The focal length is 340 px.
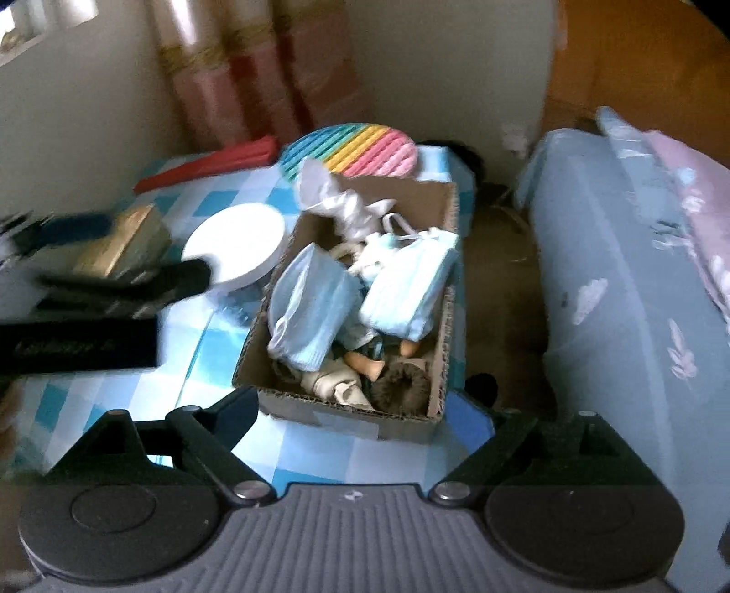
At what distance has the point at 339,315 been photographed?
24.6 centimetres

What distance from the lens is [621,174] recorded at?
589 millimetres

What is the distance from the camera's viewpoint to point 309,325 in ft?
0.77

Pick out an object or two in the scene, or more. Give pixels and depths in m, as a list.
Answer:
- white round lid (235, 249): 0.265 m
- blue bed (630, 292): 0.422 m
- white cloth (338, 201): 0.286 m
- tan soft toy (333, 383): 0.231 m
- red strip (210, 164): 0.462 m
- table (215, 365): 0.283 m

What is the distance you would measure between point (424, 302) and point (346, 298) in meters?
0.06

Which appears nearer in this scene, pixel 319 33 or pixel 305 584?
pixel 305 584

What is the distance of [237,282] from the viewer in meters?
0.25

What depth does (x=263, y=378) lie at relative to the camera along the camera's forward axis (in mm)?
237

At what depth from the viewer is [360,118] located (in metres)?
0.97

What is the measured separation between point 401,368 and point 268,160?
375 millimetres

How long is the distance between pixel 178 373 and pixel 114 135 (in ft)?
1.56

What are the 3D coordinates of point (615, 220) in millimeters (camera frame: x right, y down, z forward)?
(511, -183, 508)

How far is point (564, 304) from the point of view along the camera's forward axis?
0.65m

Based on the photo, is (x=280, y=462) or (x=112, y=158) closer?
(x=280, y=462)

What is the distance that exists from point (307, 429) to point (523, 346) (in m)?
0.78

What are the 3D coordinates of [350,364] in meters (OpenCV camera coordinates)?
(-0.004, 0.037, 0.243)

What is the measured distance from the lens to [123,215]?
33.8 centimetres

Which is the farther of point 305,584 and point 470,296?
point 470,296
